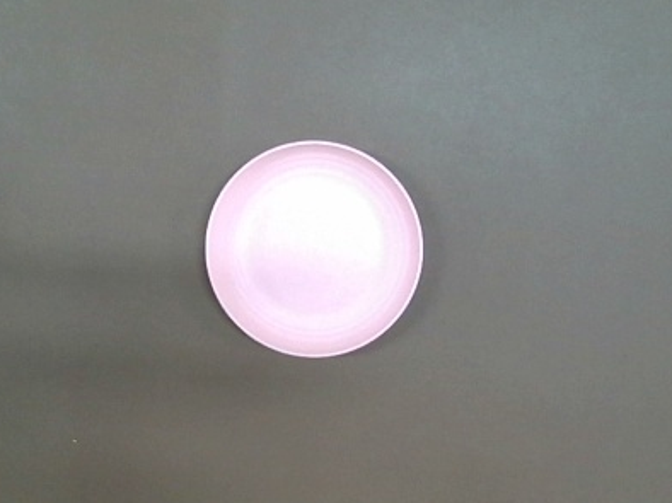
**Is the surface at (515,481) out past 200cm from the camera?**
No

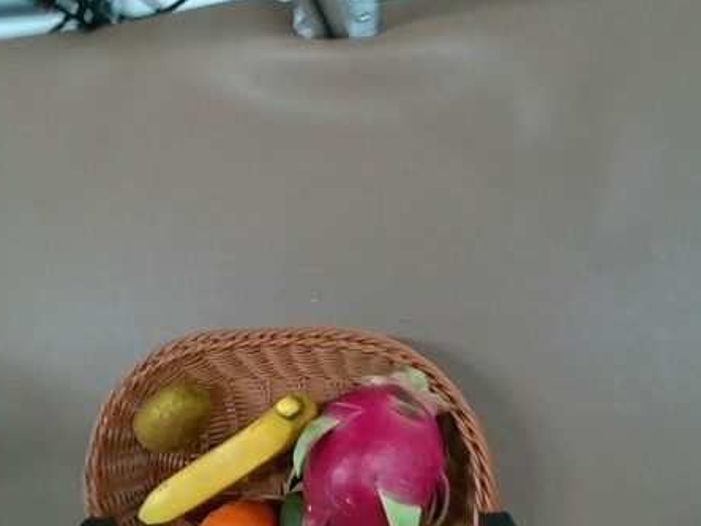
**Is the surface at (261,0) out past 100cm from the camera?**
No

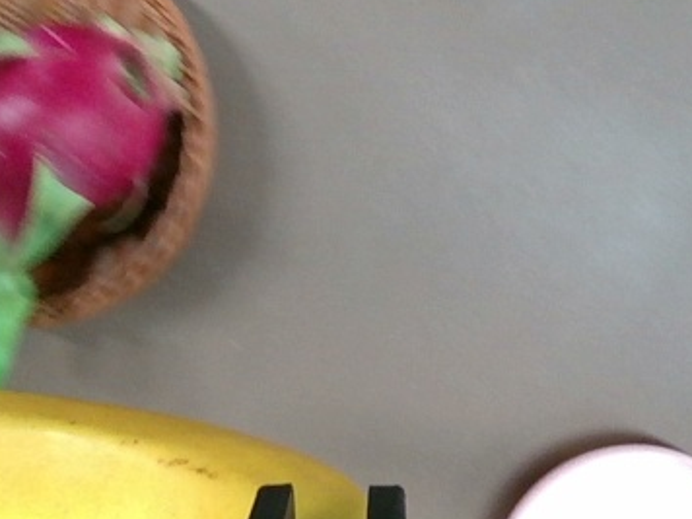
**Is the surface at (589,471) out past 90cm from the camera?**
No

